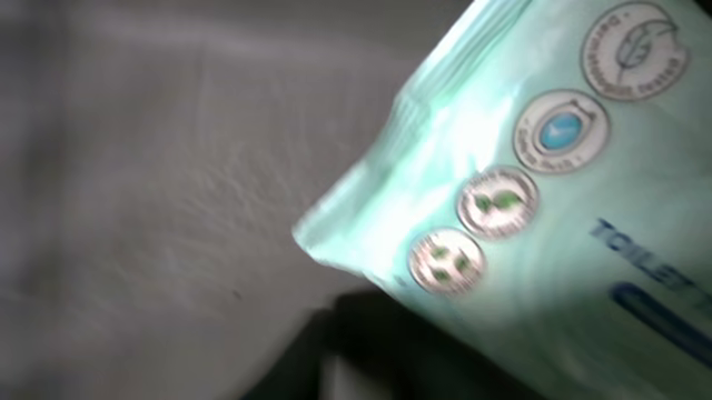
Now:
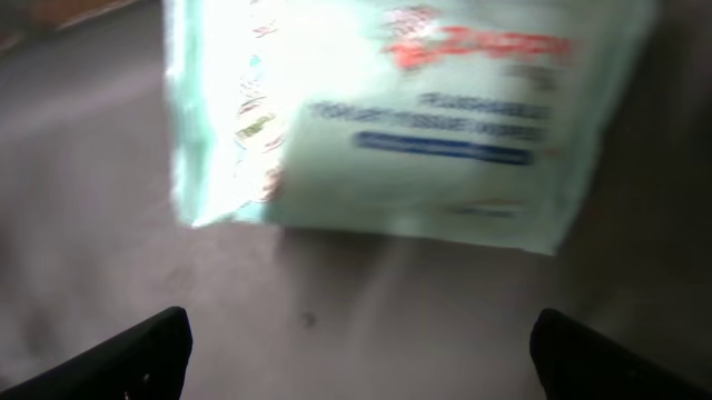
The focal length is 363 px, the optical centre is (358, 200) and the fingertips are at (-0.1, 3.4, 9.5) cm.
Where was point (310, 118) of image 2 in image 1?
[586, 234]
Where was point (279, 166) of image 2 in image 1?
[481, 262]
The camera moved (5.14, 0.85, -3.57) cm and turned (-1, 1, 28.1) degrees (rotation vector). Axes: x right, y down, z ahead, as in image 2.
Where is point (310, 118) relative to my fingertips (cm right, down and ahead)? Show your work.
In image 1: (586, 234)
Lens distortion: small
With the camera's turn undone = (586, 234) rotated by (1, -1, -28.1) degrees = (566, 119)
Disparity in x = 566 - 310 = 256 px
Pixels from centre = 566 - 358 = 208 px
Depth = (focal length * move right - pixels from centre * move ahead) / disparity = (363 * 5.14 - 208 * (-3.57)) / 256 = (1865.82 - (-742.56)) / 256 = 2608.38 / 256 = 10.2 cm
Right of the camera = (x - centre x) * depth / focal length = (310 - 358) * 10.2 / 363 = -1.3 cm
Down from the camera = (y - centre y) * depth / focal length = (118 - 200) * 10.2 / 363 = -2.3 cm
From the fingertips = (right, down, depth) - fingertips = (-1.3, -2.3, 10.2) - (-0.1, 3.4, 9.5) = (-1.2, -5.7, 0.7) cm
Would closing now pinch that exact spot? no
